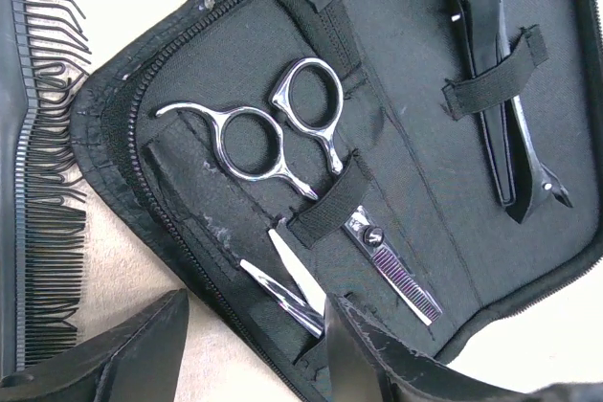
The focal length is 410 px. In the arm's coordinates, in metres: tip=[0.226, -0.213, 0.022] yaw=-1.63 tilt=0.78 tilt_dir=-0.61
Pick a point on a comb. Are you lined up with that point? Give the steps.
Comb: pixel (7, 190)
Where the gripper would land if lowered straight down: (242, 291)
Offset right in the picture: about -0.074 m
Offset up in the picture: about 0.041 m
Picture right, in the arm's axes = (cos(yaw), sin(yaw)) = (cos(-1.63), sin(-1.63)) = (-0.059, -0.998)
Picture up, in the arm's axes = (-sin(yaw), cos(yaw)) = (0.998, -0.059)
Move = offset right * picture right + offset up * picture up = -0.074 * (-0.059, -0.998) + 0.041 * (0.998, -0.059) = (0.045, 0.071) m
Target = tip + move = (0.226, -0.213) + (0.045, 0.071) = (0.271, -0.142) m
Distance to move = sqrt(0.045^2 + 0.071^2) = 0.084 m
Lined up (within 0.02 m)? 0.084 >= 0.02, so no
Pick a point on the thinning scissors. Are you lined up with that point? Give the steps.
Thinning scissors: pixel (371, 235)
Where the gripper would land if lowered straight down: (242, 291)
Offset right in the picture: about 0.058 m
Offset up in the picture: about 0.017 m
Picture right, in the arm's axes = (cos(yaw), sin(yaw)) = (cos(-1.63), sin(-1.63)) = (-0.059, -0.998)
Picture up, in the arm's axes = (-sin(yaw), cos(yaw)) = (0.998, -0.059)
Move = offset right * picture right + offset up * picture up = 0.058 * (-0.059, -0.998) + 0.017 * (0.998, -0.059) = (0.014, -0.059) m
Target = tip + move = (0.226, -0.213) + (0.014, -0.059) = (0.240, -0.272) m
Distance to move = sqrt(0.014^2 + (-0.059)^2) = 0.061 m
Lined up (within 0.02 m)? 0.061 >= 0.02, so no
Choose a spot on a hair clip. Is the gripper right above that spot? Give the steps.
Hair clip: pixel (515, 163)
Where the gripper would land if lowered straight down: (242, 291)
Offset right in the picture: about 0.123 m
Offset up in the picture: about 0.048 m
Picture right, in the arm's axes = (cos(yaw), sin(yaw)) = (cos(-1.63), sin(-1.63)) = (-0.059, -0.998)
Picture up, in the arm's axes = (-sin(yaw), cos(yaw)) = (0.998, -0.059)
Move = offset right * picture right + offset up * picture up = 0.123 * (-0.059, -0.998) + 0.048 * (0.998, -0.059) = (0.041, -0.126) m
Target = tip + move = (0.226, -0.213) + (0.041, -0.126) = (0.267, -0.339) m
Distance to move = sqrt(0.041^2 + (-0.126)^2) = 0.133 m
Lined up (within 0.02 m)? 0.133 >= 0.02, so no
